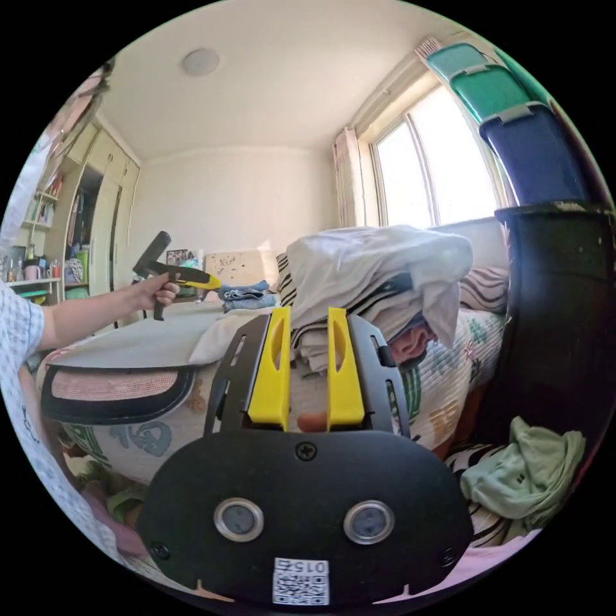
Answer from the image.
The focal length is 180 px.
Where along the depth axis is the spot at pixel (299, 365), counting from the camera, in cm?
Somewhere near 28.7 cm.
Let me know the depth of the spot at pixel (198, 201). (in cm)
Close to 224.6 cm.
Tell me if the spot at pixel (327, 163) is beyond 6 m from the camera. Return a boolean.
False
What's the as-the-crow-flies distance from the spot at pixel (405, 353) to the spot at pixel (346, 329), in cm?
Roughly 13.8 cm.
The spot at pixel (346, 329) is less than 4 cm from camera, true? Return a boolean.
False
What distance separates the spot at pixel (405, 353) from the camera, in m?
The camera is 0.190 m from the spot at pixel (405, 353).
